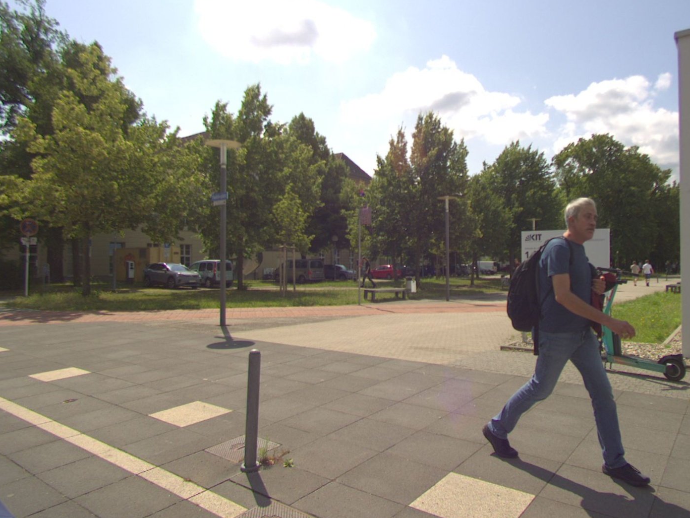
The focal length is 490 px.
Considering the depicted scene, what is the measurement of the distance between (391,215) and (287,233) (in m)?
7.14

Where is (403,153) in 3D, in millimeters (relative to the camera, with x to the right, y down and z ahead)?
(3017, -5258, 25129)

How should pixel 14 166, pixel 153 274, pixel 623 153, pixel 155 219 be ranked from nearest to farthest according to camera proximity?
pixel 155 219
pixel 14 166
pixel 153 274
pixel 623 153

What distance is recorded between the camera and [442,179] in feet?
78.0

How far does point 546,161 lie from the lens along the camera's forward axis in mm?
34874

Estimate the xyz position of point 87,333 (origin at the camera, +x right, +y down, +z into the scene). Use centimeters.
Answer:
(-515, 144, 1024)

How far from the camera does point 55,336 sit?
9853 mm

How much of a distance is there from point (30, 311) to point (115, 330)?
610 cm

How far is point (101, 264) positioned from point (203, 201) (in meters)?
25.1

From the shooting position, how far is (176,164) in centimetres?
2056

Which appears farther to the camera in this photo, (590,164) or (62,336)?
(590,164)

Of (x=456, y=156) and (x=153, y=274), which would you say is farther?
(x=153, y=274)

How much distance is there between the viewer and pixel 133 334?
9984 millimetres

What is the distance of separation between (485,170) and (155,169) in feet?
85.6

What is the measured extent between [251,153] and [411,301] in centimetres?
988

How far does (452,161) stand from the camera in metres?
25.3

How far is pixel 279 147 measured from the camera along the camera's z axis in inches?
948

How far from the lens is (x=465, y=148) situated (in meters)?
25.5

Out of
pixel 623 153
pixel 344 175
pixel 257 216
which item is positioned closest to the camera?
pixel 257 216

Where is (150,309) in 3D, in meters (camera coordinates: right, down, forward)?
(-5.84, 1.49, 15.31)

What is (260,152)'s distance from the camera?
22442mm

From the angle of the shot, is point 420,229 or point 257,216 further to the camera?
point 420,229

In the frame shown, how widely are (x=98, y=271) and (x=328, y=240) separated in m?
19.2
